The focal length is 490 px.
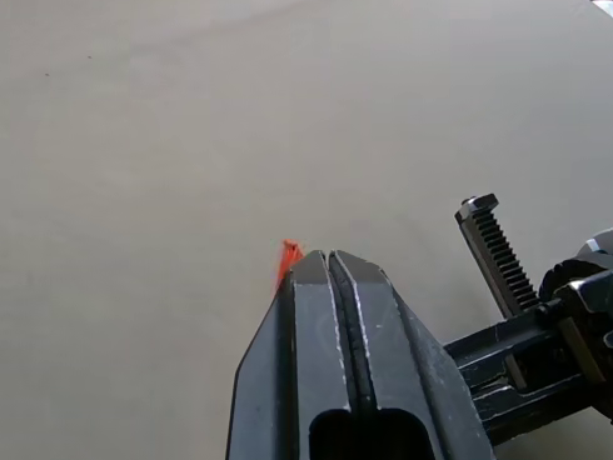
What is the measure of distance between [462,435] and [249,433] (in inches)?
1.00

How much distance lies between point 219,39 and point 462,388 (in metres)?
0.232

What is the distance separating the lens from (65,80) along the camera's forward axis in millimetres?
200

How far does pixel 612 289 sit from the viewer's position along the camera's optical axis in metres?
0.125

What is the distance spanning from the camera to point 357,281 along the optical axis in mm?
77

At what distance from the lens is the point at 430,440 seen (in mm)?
58

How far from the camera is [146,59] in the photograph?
0.225 m

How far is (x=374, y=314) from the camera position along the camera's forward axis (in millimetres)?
71

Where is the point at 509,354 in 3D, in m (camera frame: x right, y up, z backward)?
(0.055, -0.034, -0.134)

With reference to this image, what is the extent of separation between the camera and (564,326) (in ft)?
0.436

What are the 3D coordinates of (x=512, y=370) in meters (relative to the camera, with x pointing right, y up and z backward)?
(0.055, -0.038, -0.133)

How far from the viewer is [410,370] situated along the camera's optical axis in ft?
0.213

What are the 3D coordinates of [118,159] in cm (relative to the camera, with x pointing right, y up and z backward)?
(-7.2, 2.7, -18.6)

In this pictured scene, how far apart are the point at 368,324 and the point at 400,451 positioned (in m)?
0.017

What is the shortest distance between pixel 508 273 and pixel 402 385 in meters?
0.112

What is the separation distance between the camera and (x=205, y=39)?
0.250m

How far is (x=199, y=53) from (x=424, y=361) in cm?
21.4
